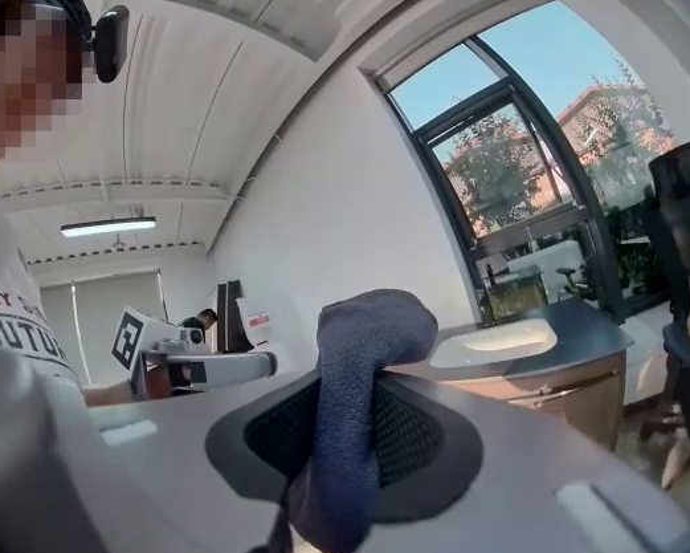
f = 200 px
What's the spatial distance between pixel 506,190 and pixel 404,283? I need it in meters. 0.865
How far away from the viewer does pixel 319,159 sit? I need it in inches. 57.4
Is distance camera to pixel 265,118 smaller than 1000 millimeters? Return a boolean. false
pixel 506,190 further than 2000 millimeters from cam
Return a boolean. false
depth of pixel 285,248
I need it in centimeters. 191.5
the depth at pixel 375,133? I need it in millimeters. 1106
